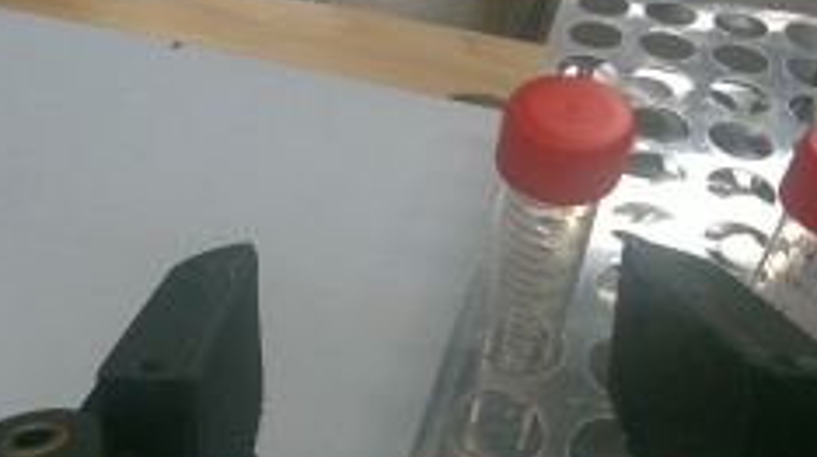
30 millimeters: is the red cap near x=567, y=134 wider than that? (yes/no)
No.
